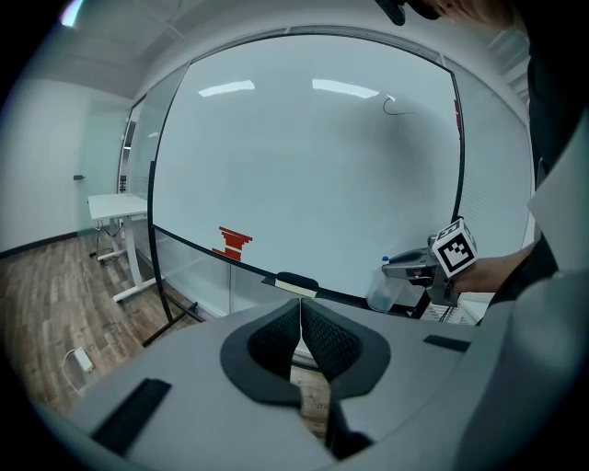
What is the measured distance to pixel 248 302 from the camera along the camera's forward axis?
34.35 inches

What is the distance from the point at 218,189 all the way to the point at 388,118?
541 millimetres

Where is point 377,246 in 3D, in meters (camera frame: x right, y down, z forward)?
(0.219, 0.035, 0.337)

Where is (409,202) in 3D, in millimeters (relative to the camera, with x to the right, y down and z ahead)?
(298, -78, 297)

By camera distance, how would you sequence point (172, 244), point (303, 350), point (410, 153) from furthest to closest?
point (172, 244) > point (303, 350) > point (410, 153)

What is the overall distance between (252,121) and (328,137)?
23.0 centimetres

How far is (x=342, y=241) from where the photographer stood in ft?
1.166

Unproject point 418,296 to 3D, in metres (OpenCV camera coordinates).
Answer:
(0.384, 0.200, 0.327)

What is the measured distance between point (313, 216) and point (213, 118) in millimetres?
492

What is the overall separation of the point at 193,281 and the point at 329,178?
126.5 cm

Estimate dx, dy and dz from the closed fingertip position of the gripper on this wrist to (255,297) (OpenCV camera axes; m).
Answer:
(-0.273, 0.376, 0.740)

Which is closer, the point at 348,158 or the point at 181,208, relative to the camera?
the point at 348,158

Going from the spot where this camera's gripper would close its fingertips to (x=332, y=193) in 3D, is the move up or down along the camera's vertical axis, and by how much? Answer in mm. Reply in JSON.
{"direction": "up", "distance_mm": 153}

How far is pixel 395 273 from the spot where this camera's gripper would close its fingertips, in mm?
262

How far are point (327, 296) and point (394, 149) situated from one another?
17.48 inches

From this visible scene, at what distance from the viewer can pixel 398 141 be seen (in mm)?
273

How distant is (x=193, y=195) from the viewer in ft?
1.411

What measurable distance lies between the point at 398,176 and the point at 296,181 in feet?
0.877

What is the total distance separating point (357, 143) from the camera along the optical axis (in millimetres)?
299

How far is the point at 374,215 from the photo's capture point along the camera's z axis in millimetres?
326

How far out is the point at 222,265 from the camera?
85.9 cm

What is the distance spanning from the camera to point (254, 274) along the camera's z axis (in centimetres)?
81.3

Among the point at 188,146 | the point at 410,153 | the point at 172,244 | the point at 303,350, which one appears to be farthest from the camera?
the point at 172,244

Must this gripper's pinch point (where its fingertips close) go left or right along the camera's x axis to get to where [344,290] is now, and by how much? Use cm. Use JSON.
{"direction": "right", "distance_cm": 13.6}

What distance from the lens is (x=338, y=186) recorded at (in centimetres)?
33.1

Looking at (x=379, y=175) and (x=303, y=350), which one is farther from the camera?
(x=303, y=350)

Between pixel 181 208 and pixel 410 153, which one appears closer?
pixel 410 153
